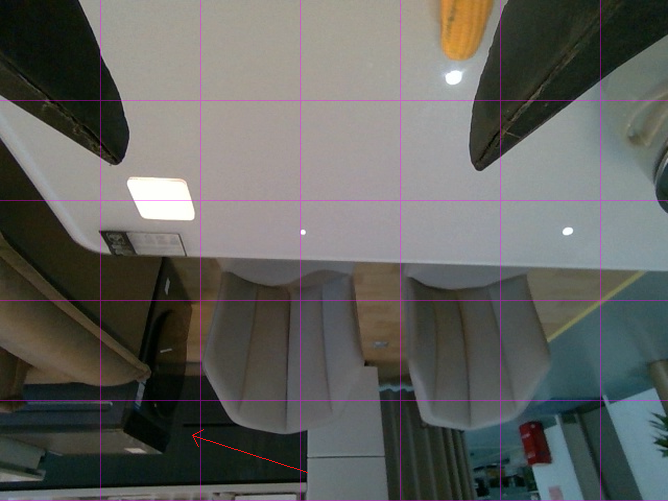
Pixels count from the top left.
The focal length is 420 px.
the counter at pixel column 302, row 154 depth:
58.4cm
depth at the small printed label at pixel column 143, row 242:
75.9cm
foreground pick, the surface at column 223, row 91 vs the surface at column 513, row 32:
The surface at column 513, row 32
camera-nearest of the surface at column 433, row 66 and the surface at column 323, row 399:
The surface at column 433, row 66
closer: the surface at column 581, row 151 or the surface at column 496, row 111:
The surface at column 496, row 111
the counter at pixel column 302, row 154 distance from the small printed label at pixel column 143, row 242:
37.1cm
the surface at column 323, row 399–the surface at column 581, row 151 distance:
86.4cm
